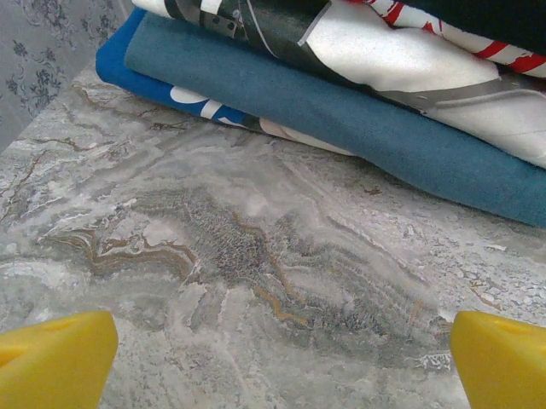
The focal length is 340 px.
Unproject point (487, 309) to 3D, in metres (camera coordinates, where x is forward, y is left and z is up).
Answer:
(0.146, -0.093, -0.046)

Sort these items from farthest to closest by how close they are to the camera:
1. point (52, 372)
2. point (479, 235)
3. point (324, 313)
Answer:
1. point (479, 235)
2. point (324, 313)
3. point (52, 372)

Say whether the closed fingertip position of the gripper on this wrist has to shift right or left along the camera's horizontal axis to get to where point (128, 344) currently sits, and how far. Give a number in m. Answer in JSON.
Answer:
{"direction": "left", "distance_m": 0.066}

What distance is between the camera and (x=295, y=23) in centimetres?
13.8

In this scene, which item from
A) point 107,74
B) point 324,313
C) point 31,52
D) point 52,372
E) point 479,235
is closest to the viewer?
point 52,372

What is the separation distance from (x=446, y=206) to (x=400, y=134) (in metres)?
0.057

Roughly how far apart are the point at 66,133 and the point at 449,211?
25.2 centimetres

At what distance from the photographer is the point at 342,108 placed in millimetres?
153

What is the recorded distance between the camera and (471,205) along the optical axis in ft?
0.548

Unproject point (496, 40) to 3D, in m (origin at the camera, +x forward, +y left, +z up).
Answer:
(0.125, -0.083, 0.062)

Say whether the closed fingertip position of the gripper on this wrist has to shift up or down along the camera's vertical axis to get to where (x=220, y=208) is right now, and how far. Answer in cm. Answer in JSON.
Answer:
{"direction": "up", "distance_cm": 3.3}

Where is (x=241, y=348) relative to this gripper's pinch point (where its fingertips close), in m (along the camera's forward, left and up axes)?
(0.048, 0.017, -0.025)

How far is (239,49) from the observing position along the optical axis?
6.26 inches

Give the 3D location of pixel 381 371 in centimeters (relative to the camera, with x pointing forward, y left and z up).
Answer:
(13.3, -4.2, -6.7)

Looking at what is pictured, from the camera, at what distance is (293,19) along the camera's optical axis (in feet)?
0.454

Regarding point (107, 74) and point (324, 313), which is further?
point (107, 74)

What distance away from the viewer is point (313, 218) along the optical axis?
179 millimetres

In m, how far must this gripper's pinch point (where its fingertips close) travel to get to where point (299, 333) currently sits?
0.055

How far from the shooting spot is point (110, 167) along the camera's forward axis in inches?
8.24

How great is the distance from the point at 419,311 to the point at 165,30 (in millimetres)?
182

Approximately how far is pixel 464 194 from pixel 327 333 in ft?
0.306

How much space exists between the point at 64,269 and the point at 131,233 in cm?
3.6

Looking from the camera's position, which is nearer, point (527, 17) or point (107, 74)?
point (527, 17)

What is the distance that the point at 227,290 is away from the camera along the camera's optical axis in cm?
15.6

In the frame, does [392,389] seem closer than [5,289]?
Yes

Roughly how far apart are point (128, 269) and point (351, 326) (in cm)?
11.0

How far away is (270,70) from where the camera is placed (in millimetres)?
155
